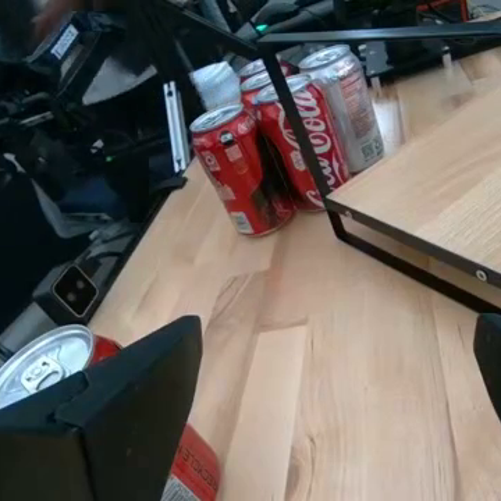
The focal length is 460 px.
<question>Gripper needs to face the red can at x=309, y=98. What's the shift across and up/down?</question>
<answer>left 0 cm / up 4 cm</answer>
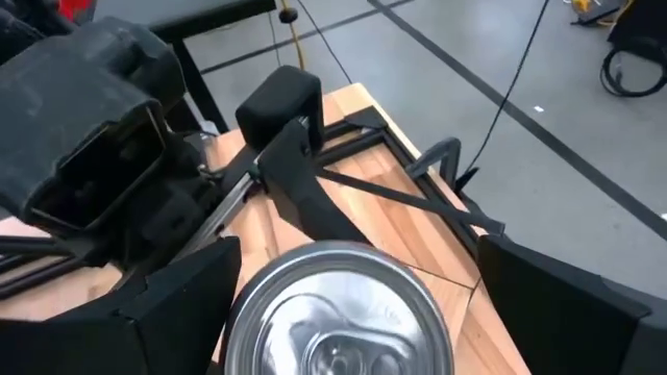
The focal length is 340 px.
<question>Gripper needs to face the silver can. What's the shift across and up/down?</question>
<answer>left 1 cm / down 0 cm</answer>
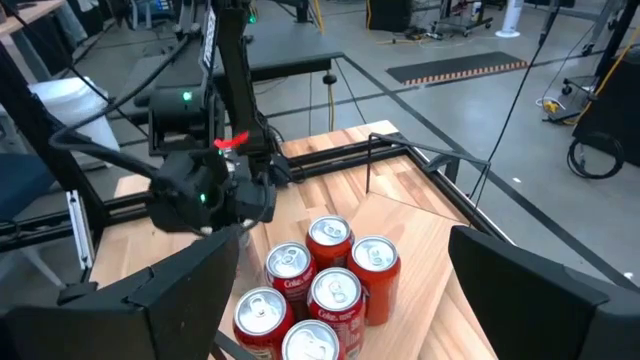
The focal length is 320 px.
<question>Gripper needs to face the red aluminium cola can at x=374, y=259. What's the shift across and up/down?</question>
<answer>right 6 cm / down 16 cm</answer>
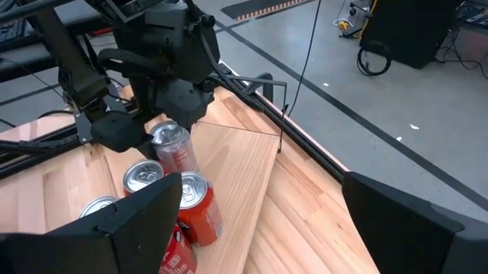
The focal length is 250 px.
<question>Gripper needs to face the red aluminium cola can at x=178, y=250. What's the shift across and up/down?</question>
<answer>left 9 cm / down 17 cm</answer>
